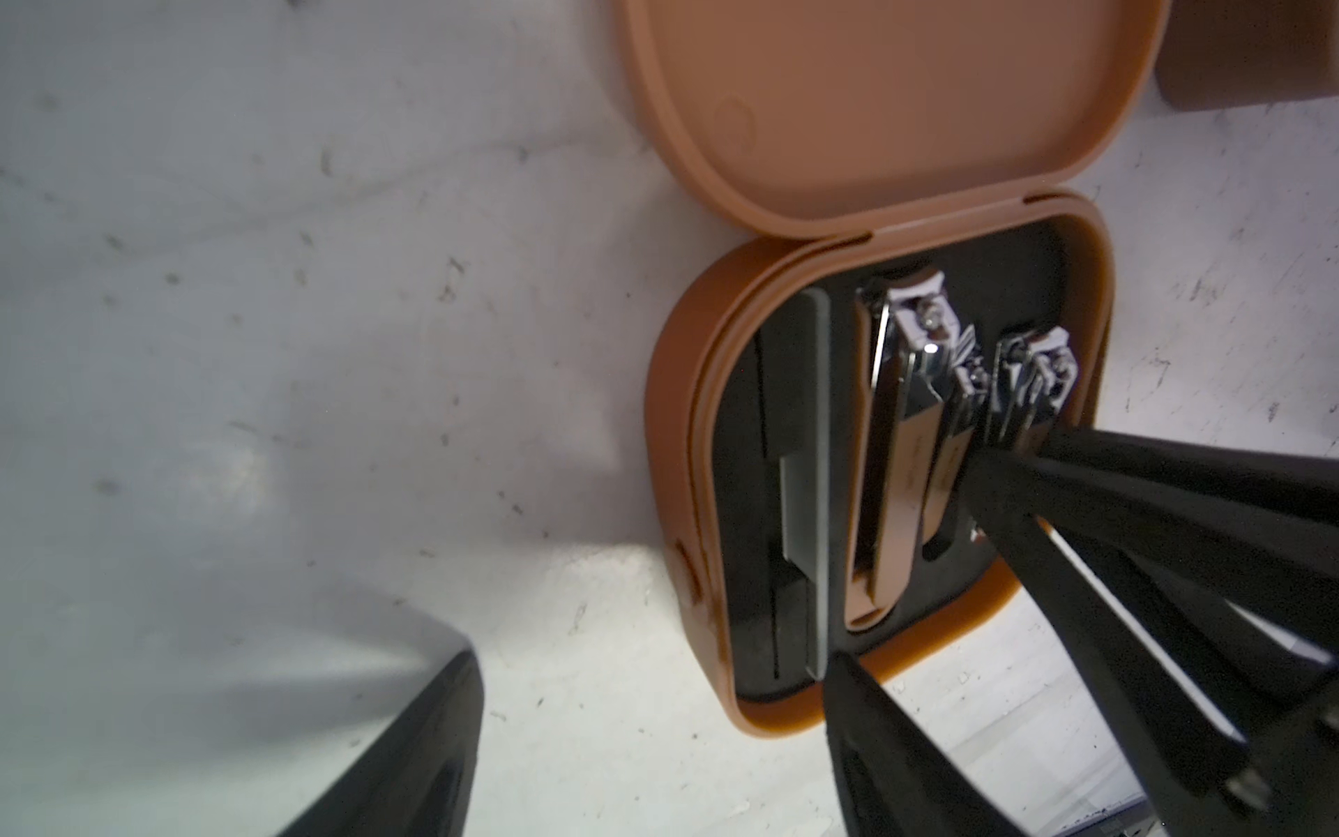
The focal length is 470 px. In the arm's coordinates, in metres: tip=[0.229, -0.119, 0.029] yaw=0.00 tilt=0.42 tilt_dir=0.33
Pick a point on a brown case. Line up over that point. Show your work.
Brown case: pixel (872, 129)
Spot straight below the gripper: (633, 623)
Gap right in the image ≈ 0.039 m
Gap up in the image ≈ 0.095 m
Image right, in the arm's axes = (cos(yaw), sin(yaw)) = (cos(0.00), sin(0.00)) = (1.000, 0.000)
Image up, in the arm's axes = (-sin(yaw), cos(yaw)) = (0.000, 1.000)
Move = gap right × image right + gap up × image up = 0.039 × (1.000, 0.000) + 0.095 × (0.000, 1.000) = (0.039, 0.095) m
New position = tip + move = (0.229, -0.119) + (0.039, 0.095) = (0.268, -0.024) m
Distance to move = √(0.039² + 0.095²) = 0.103 m
Already lined up (within 0.02 m)? 0.103 ≥ 0.02, so no
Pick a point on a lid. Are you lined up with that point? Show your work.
Lid: pixel (830, 117)
Spot straight below the gripper: (633, 623)
Gap right in the image ≈ 0.030 m
Gap up in the image ≈ 0.096 m
Image right, in the arm's axes = (cos(yaw), sin(yaw)) = (cos(0.00), sin(0.00)) = (1.000, 0.000)
Image up, in the arm's axes = (-sin(yaw), cos(yaw)) = (0.000, 1.000)
Move = gap right × image right + gap up × image up = 0.030 × (1.000, 0.000) + 0.096 × (0.000, 1.000) = (0.030, 0.096) m
New position = tip + move = (0.229, -0.119) + (0.030, 0.096) = (0.259, -0.023) m
Distance to move = √(0.030² + 0.096²) = 0.101 m
Lined up (within 0.02 m)? 0.101 ≥ 0.02, so no
